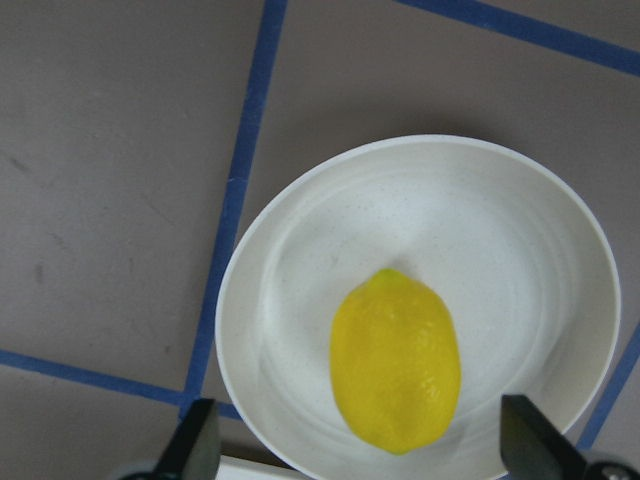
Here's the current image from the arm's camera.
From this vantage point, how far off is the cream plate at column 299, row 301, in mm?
The cream plate at column 299, row 301 sits about 249 millimeters away.
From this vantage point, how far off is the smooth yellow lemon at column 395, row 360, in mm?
The smooth yellow lemon at column 395, row 360 sits about 192 millimeters away.
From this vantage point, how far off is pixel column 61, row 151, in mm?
Pixel column 61, row 151 sits about 229 millimeters away.
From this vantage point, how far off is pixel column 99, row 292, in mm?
Pixel column 99, row 292 sits about 252 millimeters away.
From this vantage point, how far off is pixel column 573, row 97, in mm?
Pixel column 573, row 97 sits about 219 millimeters away.
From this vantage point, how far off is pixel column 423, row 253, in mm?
Pixel column 423, row 253 sits about 241 millimeters away.
